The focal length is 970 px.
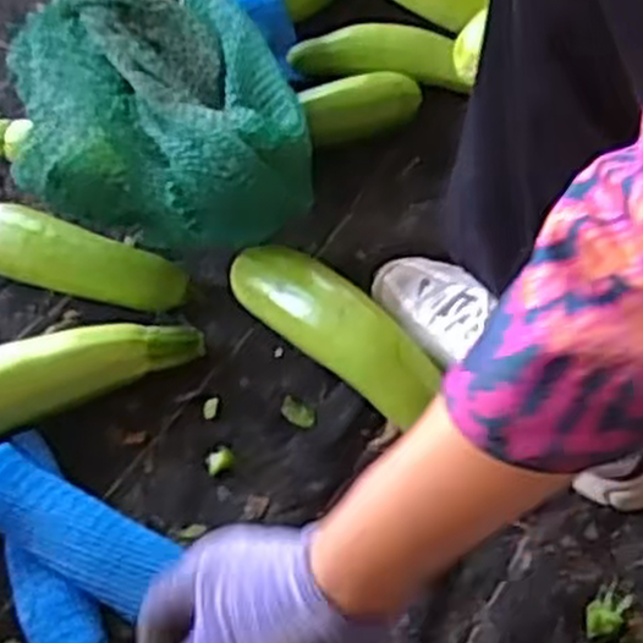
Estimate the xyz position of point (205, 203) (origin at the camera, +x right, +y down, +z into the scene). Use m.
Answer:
(-0.079, -0.082, 0.686)

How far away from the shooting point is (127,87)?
2.405 feet

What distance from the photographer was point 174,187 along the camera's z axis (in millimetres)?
683

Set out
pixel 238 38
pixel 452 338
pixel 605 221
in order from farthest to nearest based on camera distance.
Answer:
pixel 238 38 → pixel 452 338 → pixel 605 221

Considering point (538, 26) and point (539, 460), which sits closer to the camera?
point (539, 460)

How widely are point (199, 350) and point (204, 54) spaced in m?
0.23

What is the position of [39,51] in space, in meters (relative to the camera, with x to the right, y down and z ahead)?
(-0.211, -0.205, 0.761)

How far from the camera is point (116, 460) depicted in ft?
2.37

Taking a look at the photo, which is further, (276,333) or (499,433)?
(276,333)

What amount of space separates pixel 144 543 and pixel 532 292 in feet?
1.28

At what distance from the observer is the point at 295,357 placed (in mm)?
750

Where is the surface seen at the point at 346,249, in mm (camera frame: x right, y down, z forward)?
(21, -59, 796)

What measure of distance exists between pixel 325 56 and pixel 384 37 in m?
0.06

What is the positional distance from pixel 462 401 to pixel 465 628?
0.31 metres

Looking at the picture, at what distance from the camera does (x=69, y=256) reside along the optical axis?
0.75 m

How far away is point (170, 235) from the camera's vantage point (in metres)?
0.73

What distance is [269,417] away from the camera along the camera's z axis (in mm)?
730

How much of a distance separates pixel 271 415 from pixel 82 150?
229 mm

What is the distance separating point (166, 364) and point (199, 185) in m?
0.14

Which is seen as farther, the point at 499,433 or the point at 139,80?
the point at 139,80

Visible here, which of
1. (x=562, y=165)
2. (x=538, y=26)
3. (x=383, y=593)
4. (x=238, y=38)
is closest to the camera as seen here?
(x=383, y=593)

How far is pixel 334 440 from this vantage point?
71.0 centimetres

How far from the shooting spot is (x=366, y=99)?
0.82m
